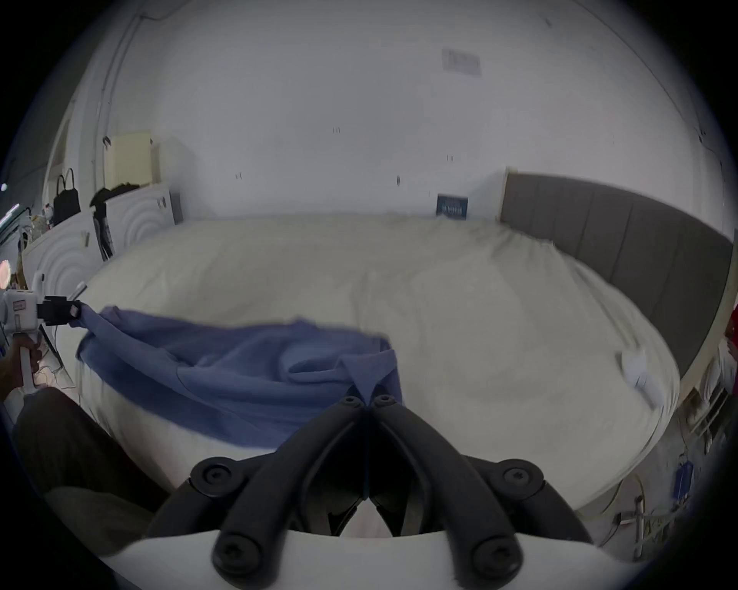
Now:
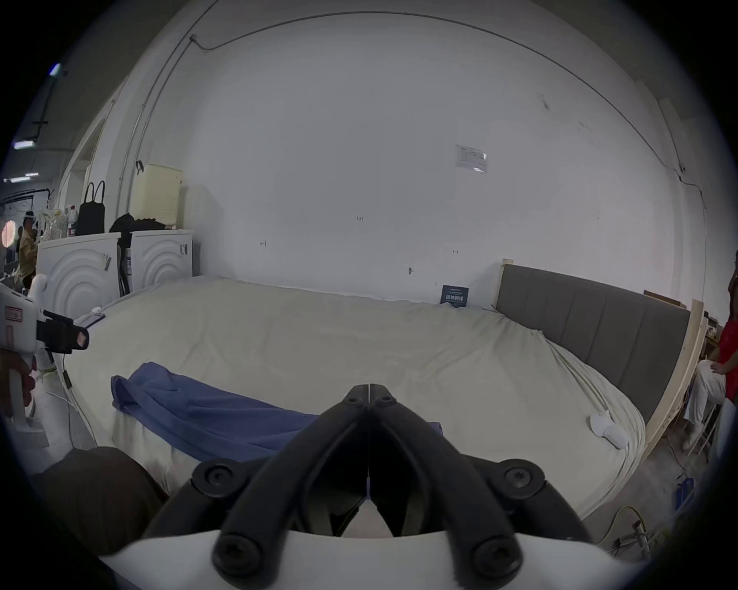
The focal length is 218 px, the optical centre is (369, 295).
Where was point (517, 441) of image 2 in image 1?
[521, 377]
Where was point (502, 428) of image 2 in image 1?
[500, 355]
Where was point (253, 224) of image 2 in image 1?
[226, 158]
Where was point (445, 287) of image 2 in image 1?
[440, 197]
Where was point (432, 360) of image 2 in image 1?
[409, 263]
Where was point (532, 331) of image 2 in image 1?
[541, 242]
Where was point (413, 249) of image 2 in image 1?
[400, 156]
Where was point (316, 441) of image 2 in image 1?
on the gripper
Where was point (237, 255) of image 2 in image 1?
[215, 194]
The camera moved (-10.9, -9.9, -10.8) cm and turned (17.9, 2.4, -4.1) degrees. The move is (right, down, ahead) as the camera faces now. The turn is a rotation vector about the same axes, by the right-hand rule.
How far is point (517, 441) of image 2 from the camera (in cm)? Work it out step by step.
Same point in image 1: (521, 377)
Lens distortion: too large to triangulate
Depth by eye ≈ 28.3 cm
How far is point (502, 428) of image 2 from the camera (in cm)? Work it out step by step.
Same point in image 1: (500, 355)
Lens distortion: too large to triangulate
Depth by eye ≈ 32.1 cm
